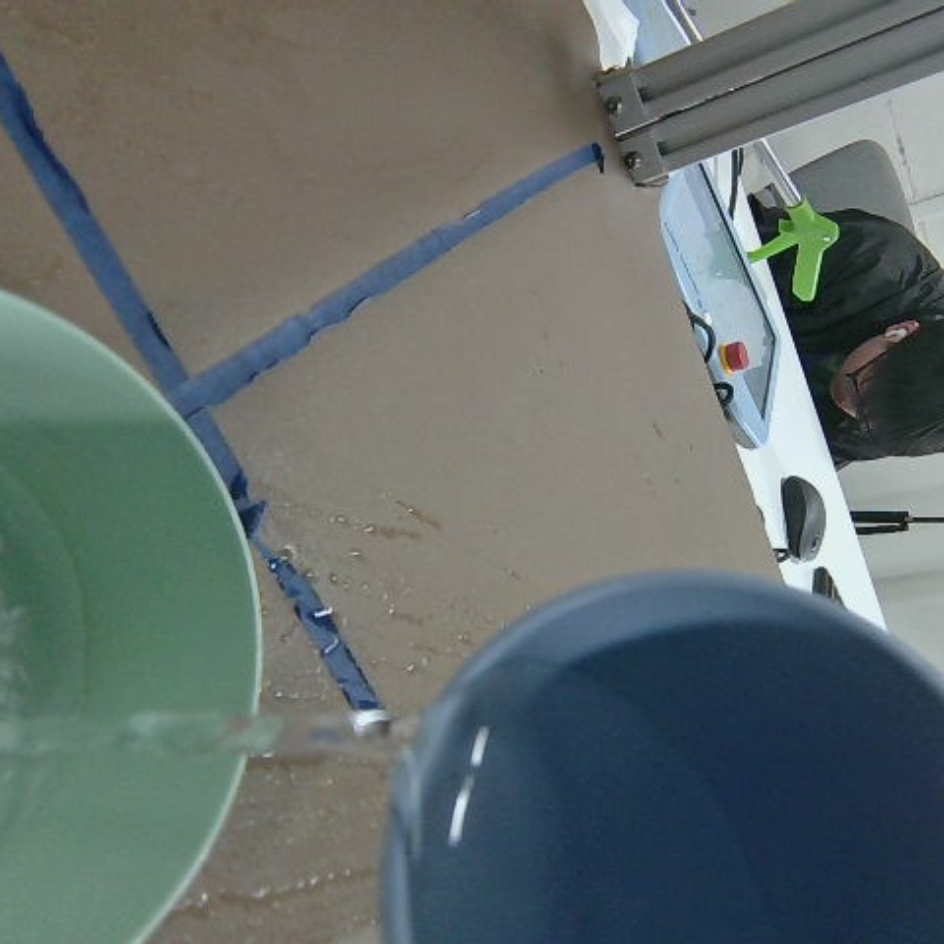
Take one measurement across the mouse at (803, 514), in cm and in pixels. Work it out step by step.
Physical span ≈ 9.9 cm
Edge pixels: (800, 477), (808, 560)
Apparent span = √((808 − 800)² + (560 − 477)²) = 83 px
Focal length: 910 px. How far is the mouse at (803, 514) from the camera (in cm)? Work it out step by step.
Distance from the camera = focal length × physical span ÷ apparent span = 910 × 9.9 ÷ 83 = 108.5 cm
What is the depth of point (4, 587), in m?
0.19
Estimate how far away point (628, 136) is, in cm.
53.8
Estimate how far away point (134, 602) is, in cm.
19.3
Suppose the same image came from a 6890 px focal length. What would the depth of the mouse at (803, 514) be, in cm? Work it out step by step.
Distance from the camera = focal length × physical span ÷ apparent span = 6890 × 9.9 ÷ 83 = 821.8 cm
